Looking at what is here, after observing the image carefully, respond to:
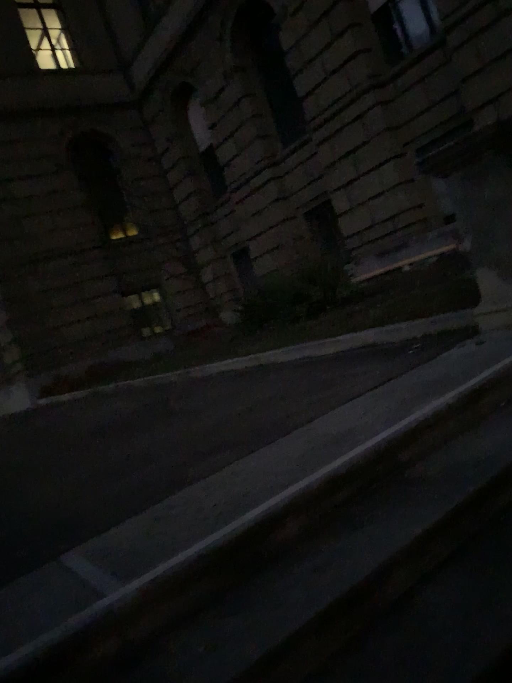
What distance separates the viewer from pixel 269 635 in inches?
52.3

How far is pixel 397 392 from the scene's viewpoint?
8.55 feet

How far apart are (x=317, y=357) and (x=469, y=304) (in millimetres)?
1311

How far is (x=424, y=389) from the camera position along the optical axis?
2.50 metres

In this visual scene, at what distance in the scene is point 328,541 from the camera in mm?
1700

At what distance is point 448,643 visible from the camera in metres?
1.33

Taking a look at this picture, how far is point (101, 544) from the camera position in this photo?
1941mm

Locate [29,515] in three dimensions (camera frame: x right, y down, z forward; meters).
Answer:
(-1.14, 0.91, 2.85)

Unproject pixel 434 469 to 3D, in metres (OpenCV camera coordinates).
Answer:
(0.62, 0.47, 1.96)

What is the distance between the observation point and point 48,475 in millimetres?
3904

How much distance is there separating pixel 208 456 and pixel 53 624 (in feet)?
4.39

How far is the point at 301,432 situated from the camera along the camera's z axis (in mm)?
2492

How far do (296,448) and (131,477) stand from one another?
41.3 inches

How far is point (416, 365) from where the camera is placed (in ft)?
10.1

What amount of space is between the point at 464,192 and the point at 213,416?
211 centimetres

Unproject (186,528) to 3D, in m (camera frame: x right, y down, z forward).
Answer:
(-0.22, 0.62, 1.81)
